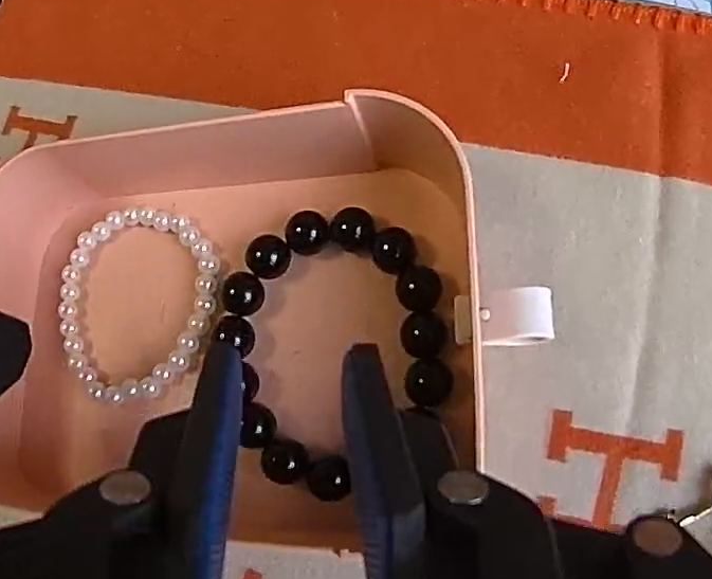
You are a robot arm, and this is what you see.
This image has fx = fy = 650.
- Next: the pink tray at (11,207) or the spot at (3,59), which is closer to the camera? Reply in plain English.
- Depth-wise, of the pink tray at (11,207) and the spot at (3,59), the nearer is the pink tray at (11,207).
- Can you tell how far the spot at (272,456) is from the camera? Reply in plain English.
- Along the camera's viewing axis, the spot at (272,456) is 20.3cm out.
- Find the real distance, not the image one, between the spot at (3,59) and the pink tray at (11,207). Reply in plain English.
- Measured point to point, the spot at (3,59) and the pink tray at (11,207) are 12.6cm apart.
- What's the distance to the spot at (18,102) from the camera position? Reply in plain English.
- In this image, the depth of the spot at (18,102) is roughly 27.9cm.
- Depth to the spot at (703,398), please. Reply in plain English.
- The distance between the lens and the spot at (703,398) is 18.9cm.
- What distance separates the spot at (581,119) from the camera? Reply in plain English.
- From the lens, the spot at (581,119) is about 22.2cm away.
